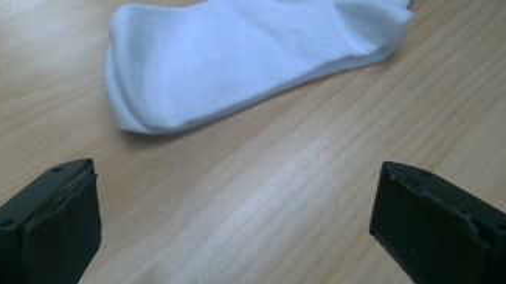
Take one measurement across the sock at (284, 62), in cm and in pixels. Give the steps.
True size ≈ 15.9 cm
Edges: (104, 70), (382, 59)
Size in the image = √((382 - 104)² + (70 - 59)²) = 278 px
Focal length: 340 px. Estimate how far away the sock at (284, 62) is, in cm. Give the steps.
Distance = focal length · true size / size in the image = 340 · 15.9 / 278 = 19.4 cm
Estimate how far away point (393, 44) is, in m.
0.20
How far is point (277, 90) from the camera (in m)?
0.18
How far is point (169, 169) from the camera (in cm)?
16.3
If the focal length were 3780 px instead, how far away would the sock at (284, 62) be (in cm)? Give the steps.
Distance = focal length · true size / size in the image = 3780 · 15.9 / 278 = 216.2 cm
